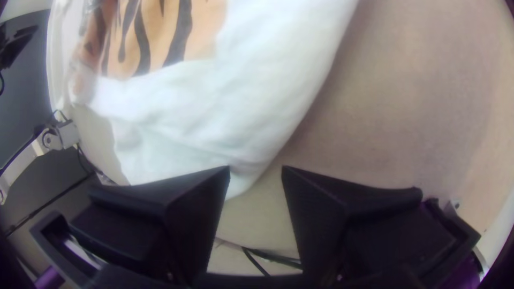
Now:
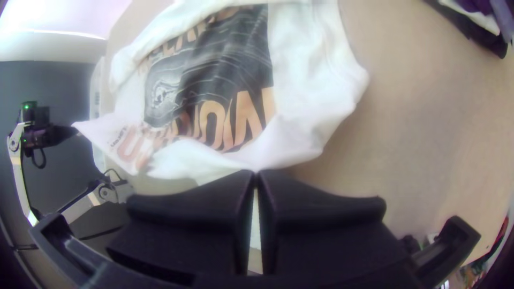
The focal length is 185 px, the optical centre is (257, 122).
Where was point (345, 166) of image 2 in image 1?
[360, 56]
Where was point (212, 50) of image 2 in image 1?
out of view
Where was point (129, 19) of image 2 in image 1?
out of view
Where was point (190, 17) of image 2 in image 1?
out of view
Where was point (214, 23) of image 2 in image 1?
out of view
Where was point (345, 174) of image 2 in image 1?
[360, 72]
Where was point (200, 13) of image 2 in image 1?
out of view
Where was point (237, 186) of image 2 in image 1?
on the gripper
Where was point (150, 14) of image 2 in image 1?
out of view
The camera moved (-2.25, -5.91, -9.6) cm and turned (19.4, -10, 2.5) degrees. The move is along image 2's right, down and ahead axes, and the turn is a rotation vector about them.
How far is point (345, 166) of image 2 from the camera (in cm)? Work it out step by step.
Match in image 1: (360, 56)
Lens distortion: too large to triangulate
Depth ~ 18.1 cm
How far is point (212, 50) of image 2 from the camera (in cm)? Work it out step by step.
Match in image 1: out of view, so can't triangulate
Depth ~ 24.1 cm
